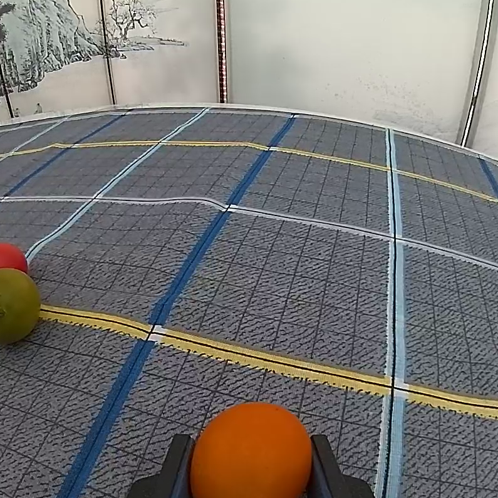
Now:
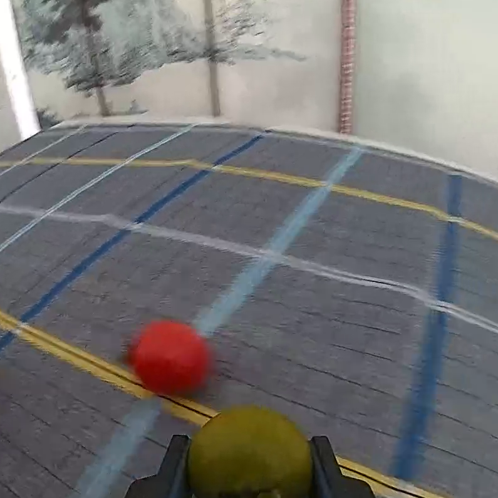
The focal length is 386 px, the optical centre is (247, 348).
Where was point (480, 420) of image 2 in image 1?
[247, 280]
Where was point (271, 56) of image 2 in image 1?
[158, 45]
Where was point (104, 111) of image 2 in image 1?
[12, 117]
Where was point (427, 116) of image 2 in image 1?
[301, 80]
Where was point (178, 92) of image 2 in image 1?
[78, 90]
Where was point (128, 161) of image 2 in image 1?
[10, 153]
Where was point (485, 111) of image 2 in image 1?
[356, 68]
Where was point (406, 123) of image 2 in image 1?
[281, 89]
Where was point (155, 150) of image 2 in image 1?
[35, 139]
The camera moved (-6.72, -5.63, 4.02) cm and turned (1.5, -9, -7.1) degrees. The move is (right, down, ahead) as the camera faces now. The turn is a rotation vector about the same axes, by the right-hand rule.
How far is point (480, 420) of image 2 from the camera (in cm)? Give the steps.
Match in image 1: (247, 280)
Lens distortion: too large to triangulate
Estimated depth: about 14.1 cm
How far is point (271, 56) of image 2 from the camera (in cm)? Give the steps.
Match in image 1: (158, 45)
Lens distortion: too large to triangulate
Estimated depth: about 68.7 cm
